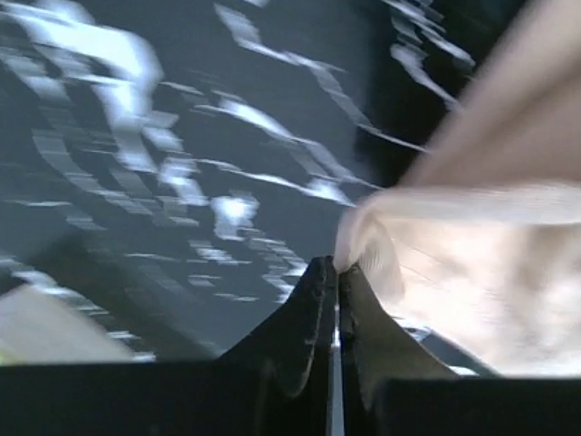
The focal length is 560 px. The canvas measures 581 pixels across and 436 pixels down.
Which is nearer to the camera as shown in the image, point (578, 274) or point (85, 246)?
point (578, 274)

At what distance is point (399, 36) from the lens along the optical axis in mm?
129

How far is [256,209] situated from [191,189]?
22 mm

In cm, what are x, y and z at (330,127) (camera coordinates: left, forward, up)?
(-1.1, 15.3, 2.5)

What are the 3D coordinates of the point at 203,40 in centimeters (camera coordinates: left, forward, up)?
(2.2, 14.6, 4.6)

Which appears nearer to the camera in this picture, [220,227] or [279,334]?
[279,334]

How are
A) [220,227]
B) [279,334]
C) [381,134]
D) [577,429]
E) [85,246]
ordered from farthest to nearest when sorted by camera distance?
[85,246] → [220,227] → [381,134] → [279,334] → [577,429]

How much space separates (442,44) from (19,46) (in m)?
0.120

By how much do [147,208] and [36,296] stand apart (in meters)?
0.088

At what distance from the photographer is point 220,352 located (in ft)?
0.277

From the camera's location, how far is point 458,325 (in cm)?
18.1

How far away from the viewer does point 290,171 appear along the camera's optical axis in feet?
0.550

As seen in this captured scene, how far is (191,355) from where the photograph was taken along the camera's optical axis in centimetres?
26.3

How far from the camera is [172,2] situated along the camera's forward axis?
140mm

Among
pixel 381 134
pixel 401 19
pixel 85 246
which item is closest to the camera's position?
pixel 401 19

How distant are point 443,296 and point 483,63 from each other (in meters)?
0.078

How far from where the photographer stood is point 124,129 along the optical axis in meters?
0.176

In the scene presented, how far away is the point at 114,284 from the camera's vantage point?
0.780 ft

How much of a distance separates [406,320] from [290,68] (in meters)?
0.076

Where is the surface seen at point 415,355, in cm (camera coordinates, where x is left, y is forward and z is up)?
(-1.9, 8.3, -2.1)

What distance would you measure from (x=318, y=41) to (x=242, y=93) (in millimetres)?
28

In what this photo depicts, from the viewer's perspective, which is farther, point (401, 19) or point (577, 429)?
point (401, 19)

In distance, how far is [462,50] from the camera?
4.98 inches
